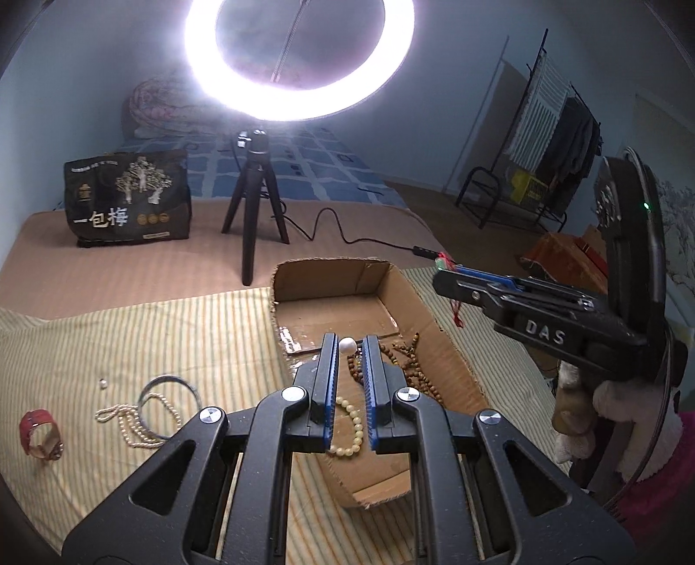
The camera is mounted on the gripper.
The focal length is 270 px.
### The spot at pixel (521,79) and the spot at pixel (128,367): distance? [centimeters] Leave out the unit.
273.9

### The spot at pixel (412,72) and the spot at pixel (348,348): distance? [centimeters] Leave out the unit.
183.8

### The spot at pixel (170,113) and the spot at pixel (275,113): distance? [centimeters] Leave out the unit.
85.0

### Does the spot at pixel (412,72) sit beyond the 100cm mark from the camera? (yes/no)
Yes

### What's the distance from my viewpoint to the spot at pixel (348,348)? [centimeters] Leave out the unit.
14.8

